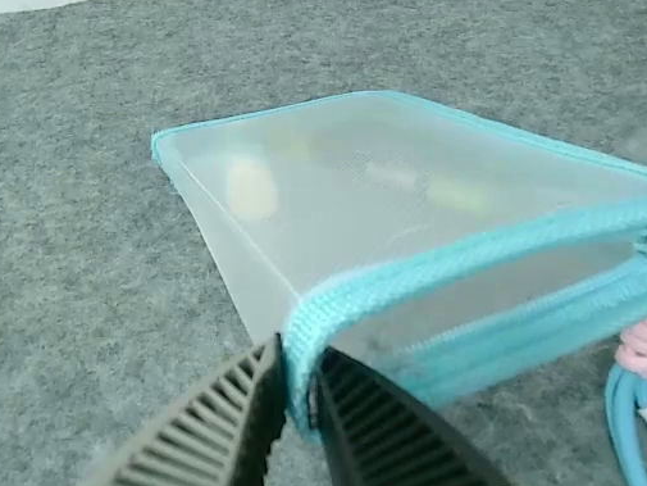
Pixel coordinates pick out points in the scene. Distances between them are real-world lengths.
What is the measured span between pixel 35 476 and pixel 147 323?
0.07 m

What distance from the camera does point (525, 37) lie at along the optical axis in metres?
0.36

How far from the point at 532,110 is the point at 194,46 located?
8.53 inches

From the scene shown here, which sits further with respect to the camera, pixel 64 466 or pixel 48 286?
pixel 48 286

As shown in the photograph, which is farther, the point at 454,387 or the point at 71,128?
the point at 71,128

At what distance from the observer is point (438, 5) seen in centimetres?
39.6

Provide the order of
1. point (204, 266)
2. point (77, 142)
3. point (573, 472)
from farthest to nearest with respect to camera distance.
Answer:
1. point (77, 142)
2. point (204, 266)
3. point (573, 472)

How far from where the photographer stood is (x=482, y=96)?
0.33 m

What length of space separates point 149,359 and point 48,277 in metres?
0.07

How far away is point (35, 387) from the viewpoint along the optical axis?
9.21 inches

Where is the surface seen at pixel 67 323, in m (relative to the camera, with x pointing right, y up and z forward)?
(-0.109, -0.034, 0.252)

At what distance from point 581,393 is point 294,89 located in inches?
9.06

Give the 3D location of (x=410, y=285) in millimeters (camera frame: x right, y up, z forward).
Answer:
(18, -9, 122)

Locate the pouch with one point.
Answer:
(429, 221)

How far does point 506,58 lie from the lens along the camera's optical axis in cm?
35.3

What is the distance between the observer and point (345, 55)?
14.42 inches

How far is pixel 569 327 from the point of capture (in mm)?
148

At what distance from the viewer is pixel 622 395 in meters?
0.20
